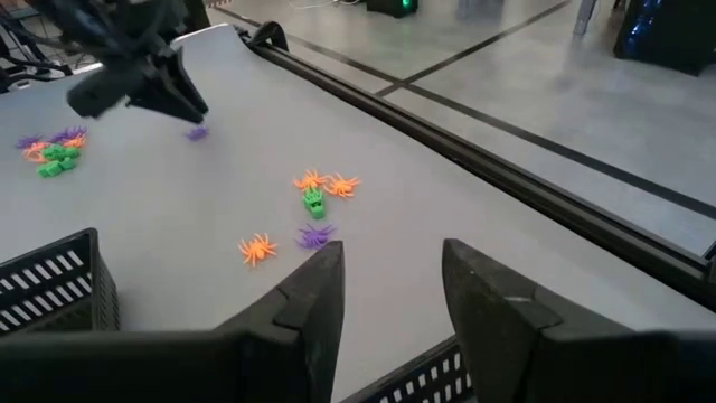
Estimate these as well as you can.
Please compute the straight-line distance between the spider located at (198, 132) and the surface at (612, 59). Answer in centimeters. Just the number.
257.7
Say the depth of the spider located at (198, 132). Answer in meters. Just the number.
0.447
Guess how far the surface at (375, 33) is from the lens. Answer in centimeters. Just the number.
303.0
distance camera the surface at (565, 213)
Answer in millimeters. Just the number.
274
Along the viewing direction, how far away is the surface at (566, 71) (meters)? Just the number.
2.149
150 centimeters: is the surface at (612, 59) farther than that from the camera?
yep
